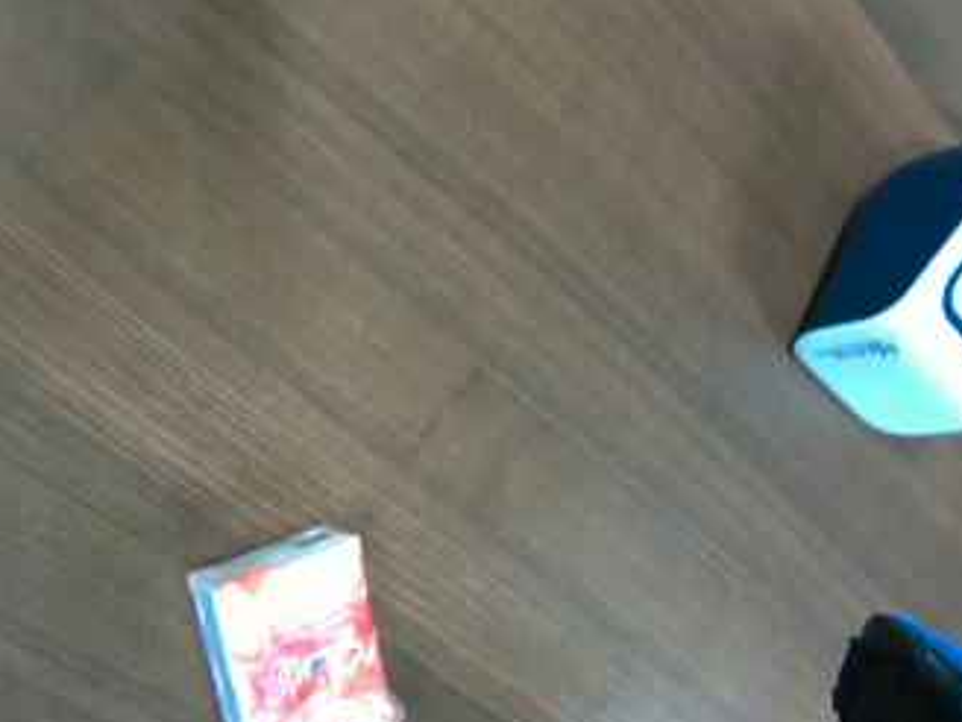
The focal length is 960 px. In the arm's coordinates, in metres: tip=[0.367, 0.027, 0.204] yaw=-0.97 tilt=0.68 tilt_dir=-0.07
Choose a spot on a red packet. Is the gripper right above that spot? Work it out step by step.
Red packet: at (285, 611)
Going straight down, the gripper lands at: (45, 480)
Offset right in the image ≈ 0.068 m
Offset up in the image ≈ -0.039 m
Image right, in the arm's axes = (cos(yaw), sin(yaw)) = (cos(-0.97), sin(-0.97)) = (0.565, -0.825)
Image up, in the arm's axes = (-sin(yaw), cos(yaw)) = (0.825, 0.565)
Move = offset right × image right + offset up × image up = 0.068 × (0.565, -0.825) + (-0.039) × (0.825, 0.565) = (0.006, -0.078) m
Target = tip + move = (0.367, 0.027) + (0.006, -0.078) = (0.373, -0.051) m
Length of the move = √(0.006² + (-0.078)²) = 0.078 m
Lined up (within 0.02 m)? 0.078 ≥ 0.02, so no
